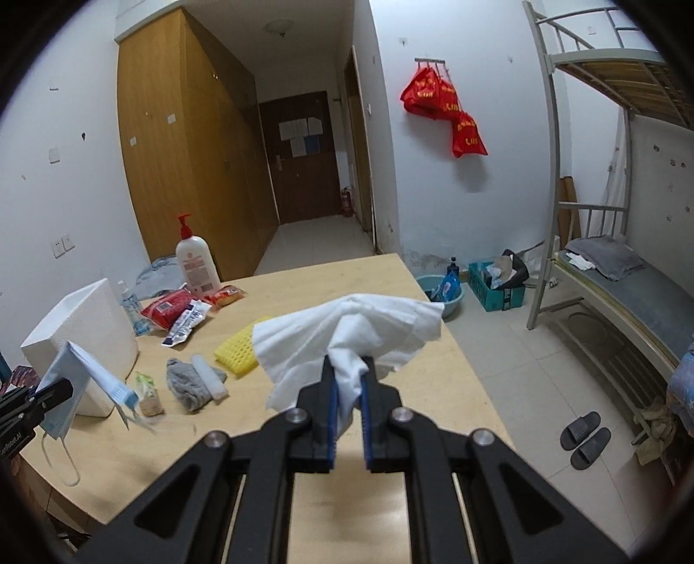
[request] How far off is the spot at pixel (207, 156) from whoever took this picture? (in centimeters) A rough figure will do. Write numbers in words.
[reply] one hundred fifty-nine centimetres
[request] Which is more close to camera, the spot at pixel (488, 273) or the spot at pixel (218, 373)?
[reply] the spot at pixel (218, 373)
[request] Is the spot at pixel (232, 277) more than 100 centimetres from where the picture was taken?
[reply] yes
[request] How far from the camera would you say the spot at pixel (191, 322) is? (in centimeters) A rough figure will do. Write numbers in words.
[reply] forty-three centimetres
